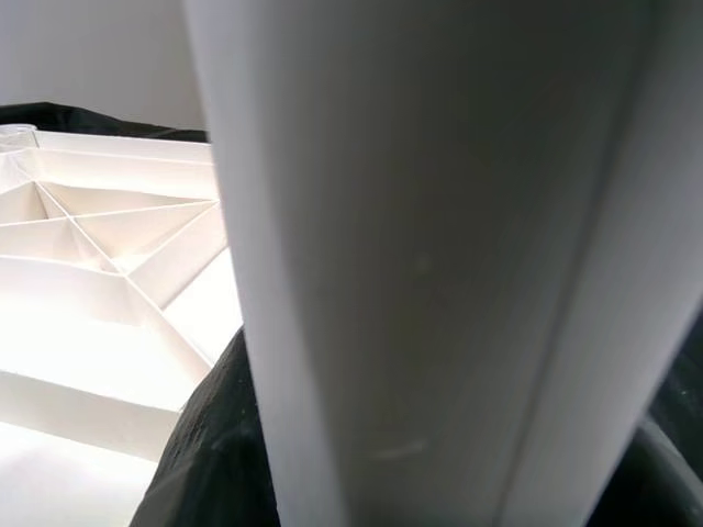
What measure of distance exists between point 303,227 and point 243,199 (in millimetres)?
12

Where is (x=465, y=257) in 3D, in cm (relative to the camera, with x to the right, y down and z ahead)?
(1.2, 0.0, 4.8)

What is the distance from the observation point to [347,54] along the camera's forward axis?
0.04 meters

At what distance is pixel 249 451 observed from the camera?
6.0 cm

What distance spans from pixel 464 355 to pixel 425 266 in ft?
0.04

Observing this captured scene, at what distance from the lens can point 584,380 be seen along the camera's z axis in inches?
2.22

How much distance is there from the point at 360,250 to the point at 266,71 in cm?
2.2

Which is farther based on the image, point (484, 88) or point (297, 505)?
point (297, 505)

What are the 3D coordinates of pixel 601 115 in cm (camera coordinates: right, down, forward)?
(2.5, -1.4, 4.4)

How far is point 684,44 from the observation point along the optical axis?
0.04 meters

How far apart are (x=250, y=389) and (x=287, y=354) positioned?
10mm

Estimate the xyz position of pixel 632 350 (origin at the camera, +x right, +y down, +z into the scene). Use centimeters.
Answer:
(3.8, 1.2, 6.0)

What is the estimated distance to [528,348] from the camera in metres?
0.05

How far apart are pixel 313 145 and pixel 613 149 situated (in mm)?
31

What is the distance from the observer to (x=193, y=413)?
63mm

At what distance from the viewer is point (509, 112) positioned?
0.142ft

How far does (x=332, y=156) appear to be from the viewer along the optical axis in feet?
0.16

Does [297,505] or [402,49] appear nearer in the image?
[402,49]

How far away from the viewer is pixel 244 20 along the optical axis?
0.158ft
